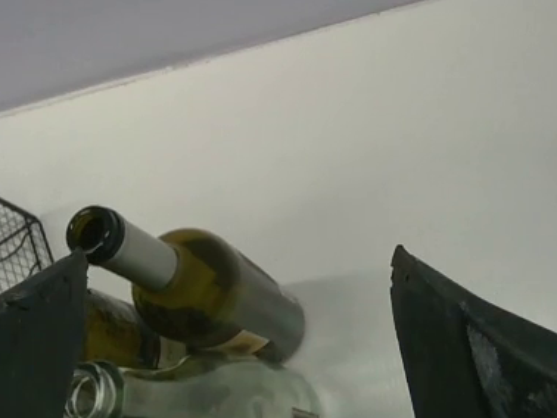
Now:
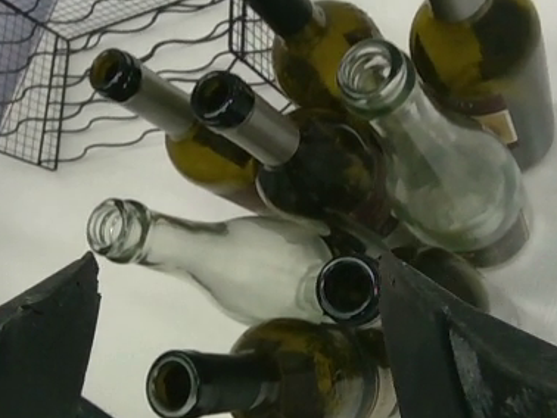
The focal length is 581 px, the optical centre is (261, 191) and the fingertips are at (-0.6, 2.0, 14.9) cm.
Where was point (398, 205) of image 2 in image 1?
out of view
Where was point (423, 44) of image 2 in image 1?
[156, 303]
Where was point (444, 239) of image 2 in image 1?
out of view
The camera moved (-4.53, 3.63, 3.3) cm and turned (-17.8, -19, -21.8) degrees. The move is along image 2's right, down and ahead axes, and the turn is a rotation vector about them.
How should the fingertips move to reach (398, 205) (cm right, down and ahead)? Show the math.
Match in image 1: out of view, so can't triangulate
Estimated depth ≈ 35.4 cm
Right of the camera = (x − centre x) × depth ÷ focal length = (398 − 261) × 35.4 ÷ 581 = 8.3 cm
Down from the camera = (y − centre y) × depth ÷ focal length = (205 − 191) × 35.4 ÷ 581 = 0.9 cm
From the fingertips = (right, down, depth) − fingertips = (8.3, 0.9, 35.4) − (-0.6, 2.0, 14.9) = (8.9, -1.1, 20.5) cm
Would the fingertips close on that exact spot? no
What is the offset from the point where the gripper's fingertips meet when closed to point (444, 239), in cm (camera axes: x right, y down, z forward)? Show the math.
Match in image 1: out of view, so can't triangulate
Estimated depth ≈ 35.6 cm
Right of the camera = (x − centre x) × depth ÷ focal length = (444 − 261) × 35.6 ÷ 581 = 11.2 cm
Down from the camera = (y − centre y) × depth ÷ focal length = (239 − 191) × 35.6 ÷ 581 = 2.9 cm
From the fingertips = (right, down, depth) − fingertips = (11.2, 2.9, 35.6) − (-0.6, 2.0, 14.9) = (11.8, 0.9, 20.7) cm
Would the fingertips close on that exact spot? no
